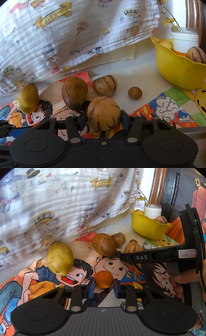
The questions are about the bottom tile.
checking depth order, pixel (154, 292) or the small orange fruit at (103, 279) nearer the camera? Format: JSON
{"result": "pixel (154, 292)"}
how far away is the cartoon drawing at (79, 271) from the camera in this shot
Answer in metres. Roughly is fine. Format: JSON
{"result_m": 0.19}
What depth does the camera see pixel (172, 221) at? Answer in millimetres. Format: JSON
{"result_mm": 587}
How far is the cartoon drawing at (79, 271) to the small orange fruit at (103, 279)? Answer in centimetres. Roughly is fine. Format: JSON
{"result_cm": 7}
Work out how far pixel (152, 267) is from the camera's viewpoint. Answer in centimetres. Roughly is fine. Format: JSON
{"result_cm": 24}
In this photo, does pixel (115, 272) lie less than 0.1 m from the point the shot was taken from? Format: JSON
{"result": false}
